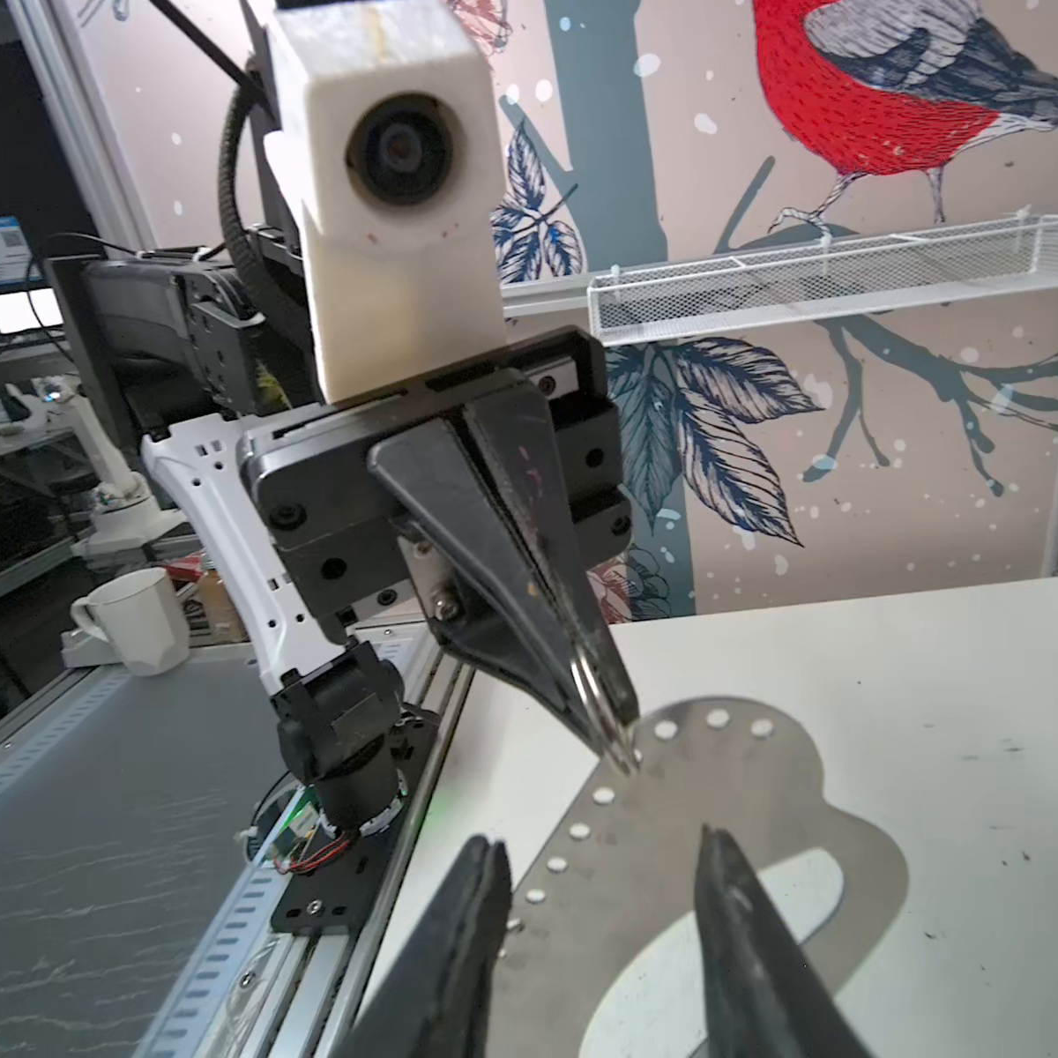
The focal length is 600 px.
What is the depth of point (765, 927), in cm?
7.2
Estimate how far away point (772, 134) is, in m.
0.600
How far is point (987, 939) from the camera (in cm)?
36.2
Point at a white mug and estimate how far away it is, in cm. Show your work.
Pixel: (134, 614)
Endpoints: (112, 581), (158, 673)
Apparent size = √((158 - 112)² + (673 - 581)²) = 103 px
True size ≈ 12.3 cm
Distance from the camera = focal length × true size / apparent size = 600 × 12.3 / 103 = 71.7 cm
